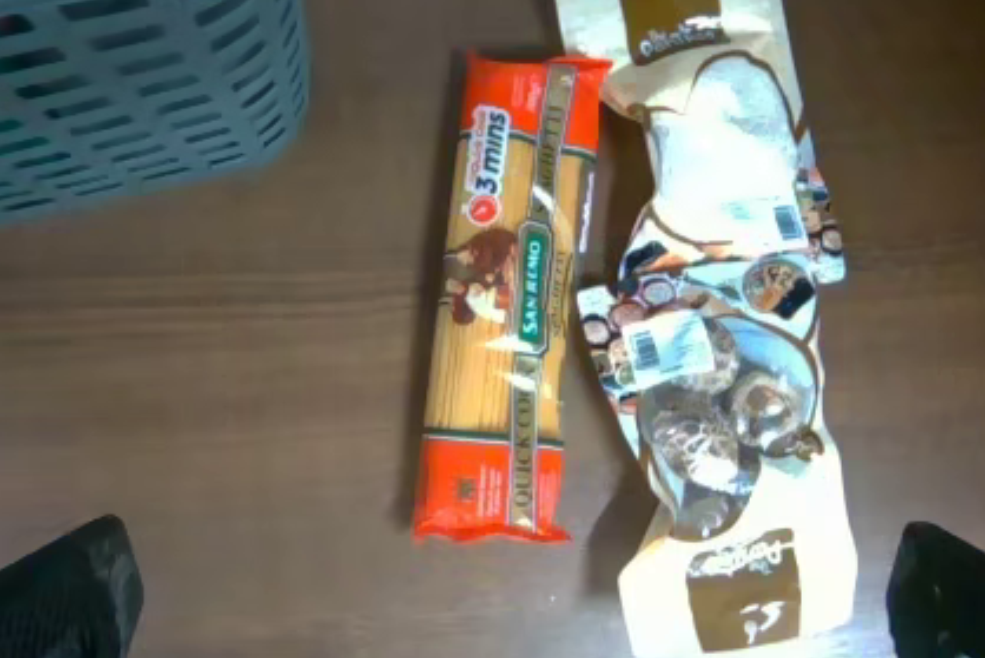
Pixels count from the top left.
(1) the depth at the orange San Remo spaghetti packet?
Solution: about 45.9 cm
(2) Before I pick it up, is the white label near (x=668, y=340) wider than 2 cm? (Y/N)
Solution: Y
(3) What depth does the camera see the white label near (x=668, y=340) at?
Solution: about 46.5 cm
